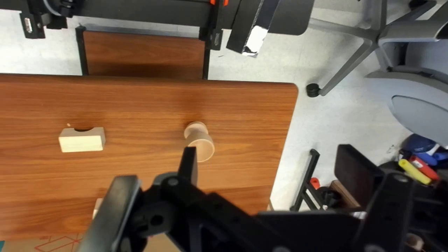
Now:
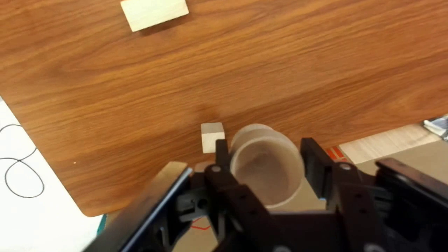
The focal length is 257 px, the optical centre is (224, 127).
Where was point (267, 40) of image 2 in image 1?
[153, 163]
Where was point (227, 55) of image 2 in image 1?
[125, 166]
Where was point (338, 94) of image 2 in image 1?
hidden
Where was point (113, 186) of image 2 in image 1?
[18, 224]
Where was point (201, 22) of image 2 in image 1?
[112, 146]
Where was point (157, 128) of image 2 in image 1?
[64, 195]
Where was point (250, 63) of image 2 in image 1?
[139, 172]
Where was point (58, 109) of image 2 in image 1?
out of view
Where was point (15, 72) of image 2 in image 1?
out of view
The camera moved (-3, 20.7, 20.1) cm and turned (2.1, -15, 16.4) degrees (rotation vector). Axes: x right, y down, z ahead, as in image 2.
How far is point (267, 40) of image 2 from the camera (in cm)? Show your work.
In image 1: (153, 163)
Lens distortion: small
Corrected for the turn = (153, 163) rotated by (-2.1, 15, -16.4) degrees = (235, 180)
Disparity in y = 180 − 40 = 140 px
Pixels from centre = 180 − 127 = 53 px
Depth = (focal length × move down − pixels from centre × move ahead) ÷ disparity = (257 × 20.7 − 53 × 20.1) ÷ 140 = (5319.9 − 1065.3) ÷ 140 = 4254.6 ÷ 140 = 30.4 cm
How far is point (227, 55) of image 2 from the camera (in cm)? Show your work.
In image 1: (125, 166)
Lens distortion: small
Corrected for the turn = (125, 166) rotated by (-2.1, 15, -16.4) degrees = (211, 189)
Disparity in y = 189 − 55 = 134 px
Pixels from centre = 189 − 127 = 62 px
Depth = (focal length × move down − pixels from centre × move ahead) ÷ disparity = (257 × 20.7 − 62 × 20.1) ÷ 134 = (5319.9 − 1246.2) ÷ 134 = 4073.7 ÷ 134 = 30.4 cm
